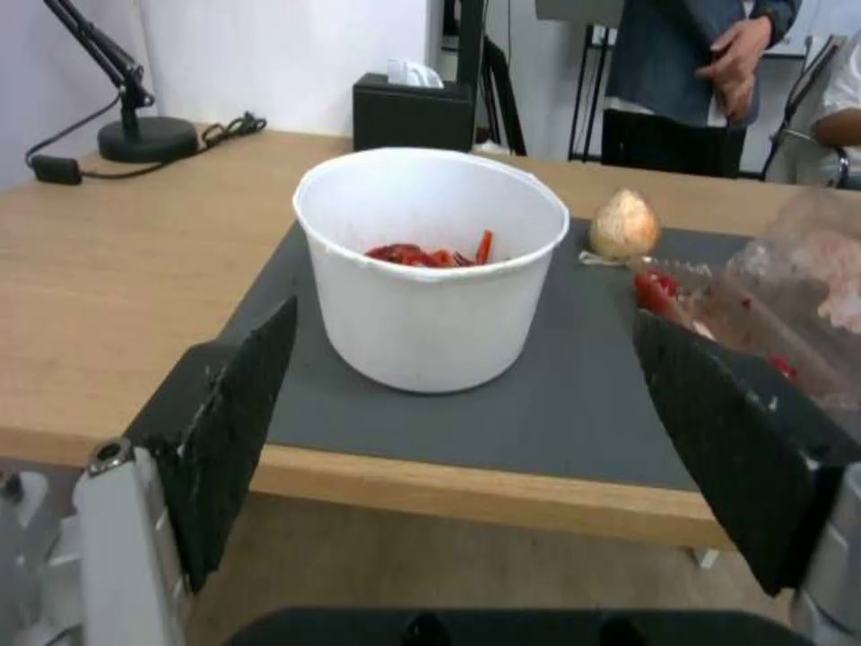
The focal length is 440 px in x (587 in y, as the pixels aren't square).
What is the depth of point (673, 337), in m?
0.105
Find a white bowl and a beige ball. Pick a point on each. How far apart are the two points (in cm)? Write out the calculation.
White bowl: at (417, 328), depth: about 30.3 cm
Beige ball: at (626, 227), depth: about 50.9 cm
Offset across the image: about 25.3 cm
Depth offset = 50.9 - 30.3 = 20.6 cm
Distance = sqrt(offset across the image^2 + depth offset^2) = sqrt(25.3^2 + 20.6^2) = 32.6 cm
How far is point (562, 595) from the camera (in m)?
1.082
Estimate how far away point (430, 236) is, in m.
0.478
